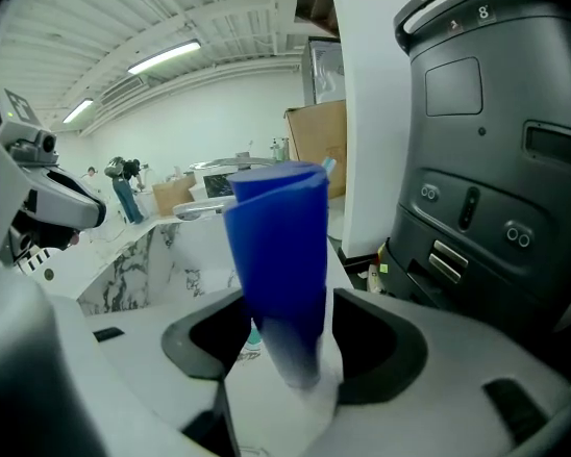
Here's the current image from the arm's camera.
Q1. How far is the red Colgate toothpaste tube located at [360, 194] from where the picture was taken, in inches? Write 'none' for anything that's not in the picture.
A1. none

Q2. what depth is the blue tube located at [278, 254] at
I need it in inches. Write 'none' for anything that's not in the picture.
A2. The blue tube located at [278, 254] appears at a camera distance of 2.5 in.

